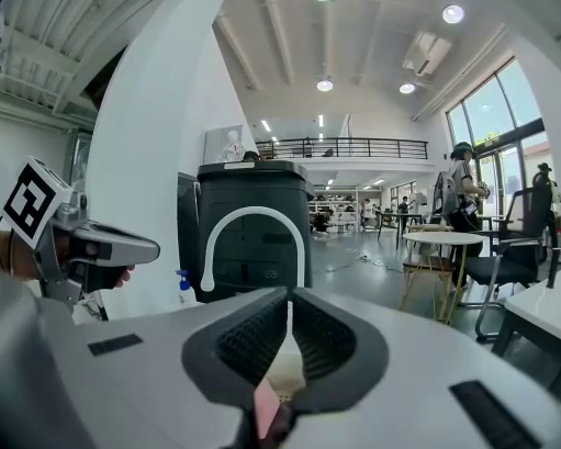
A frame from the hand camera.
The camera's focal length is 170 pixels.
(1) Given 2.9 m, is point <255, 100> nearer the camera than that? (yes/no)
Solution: no
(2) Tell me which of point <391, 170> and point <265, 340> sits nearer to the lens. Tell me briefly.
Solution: Point <265, 340> is nearer the lens.
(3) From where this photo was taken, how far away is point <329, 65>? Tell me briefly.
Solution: Approximately 3.45 m.
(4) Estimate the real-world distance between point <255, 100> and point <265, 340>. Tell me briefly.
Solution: Just about 6.63 m.
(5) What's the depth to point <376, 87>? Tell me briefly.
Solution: Roughly 3.89 m from the viewpoint.
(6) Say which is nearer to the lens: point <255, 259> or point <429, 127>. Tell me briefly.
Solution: Going with point <255, 259>.
